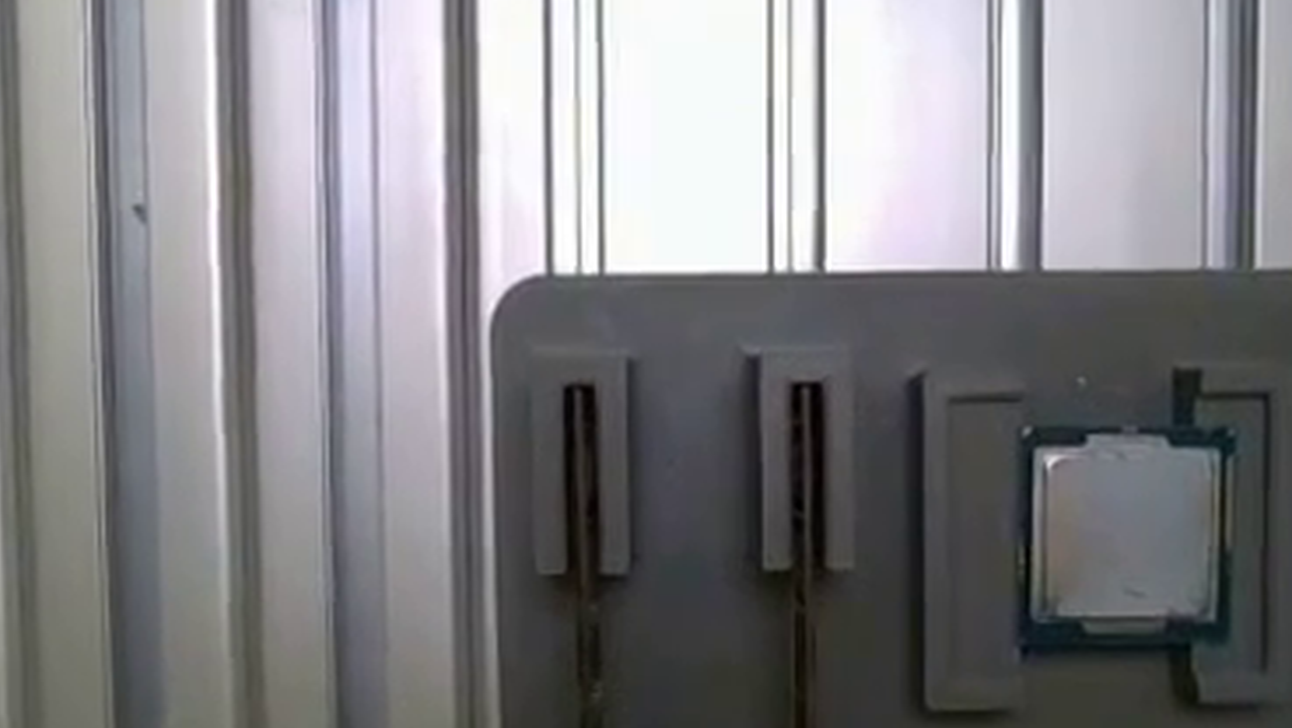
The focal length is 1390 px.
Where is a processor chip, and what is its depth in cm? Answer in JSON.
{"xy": [1122, 505], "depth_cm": 23.1}
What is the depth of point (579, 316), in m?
0.24
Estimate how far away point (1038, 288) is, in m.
0.24
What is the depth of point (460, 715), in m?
0.25
